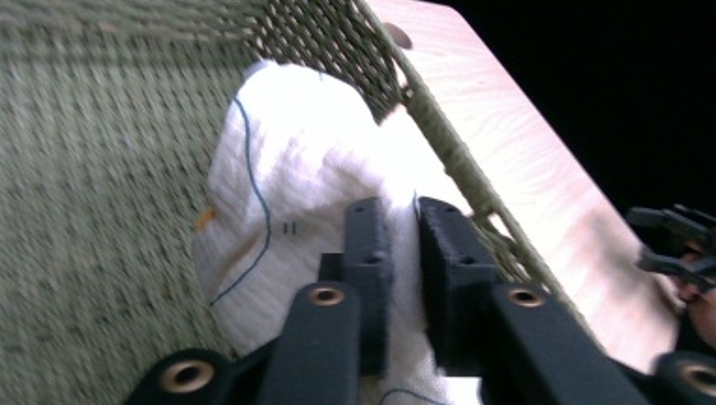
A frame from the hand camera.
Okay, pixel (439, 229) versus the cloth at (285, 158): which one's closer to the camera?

pixel (439, 229)

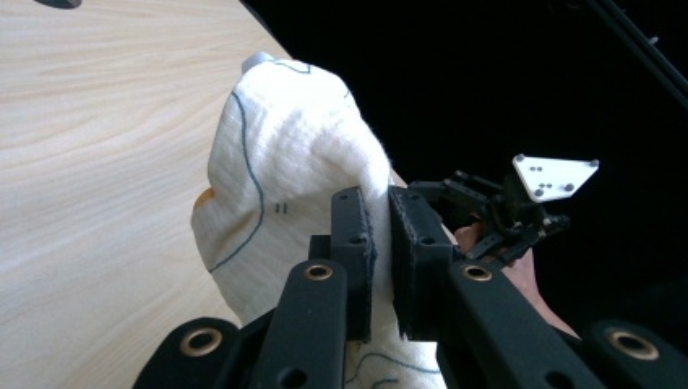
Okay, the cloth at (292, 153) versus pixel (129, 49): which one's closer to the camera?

cloth at (292, 153)

